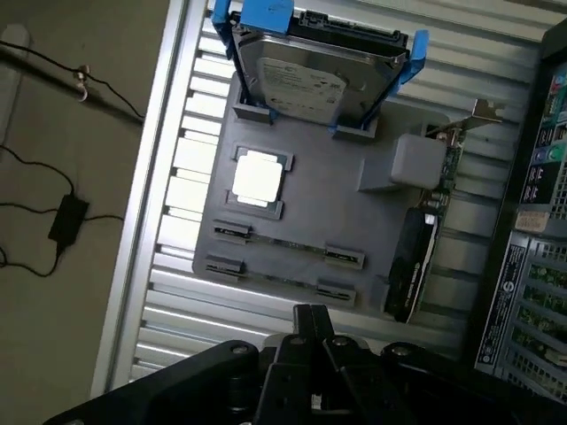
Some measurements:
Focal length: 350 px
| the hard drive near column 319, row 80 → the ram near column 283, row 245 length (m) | 0.164 |
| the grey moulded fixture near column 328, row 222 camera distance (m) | 0.340 |
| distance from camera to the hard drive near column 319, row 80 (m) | 0.231 |
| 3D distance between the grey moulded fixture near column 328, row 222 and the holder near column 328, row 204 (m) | 0.018 |
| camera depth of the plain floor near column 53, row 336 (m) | 1.246 |
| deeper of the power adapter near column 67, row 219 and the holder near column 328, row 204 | power adapter |
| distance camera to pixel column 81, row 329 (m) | 1.241 |
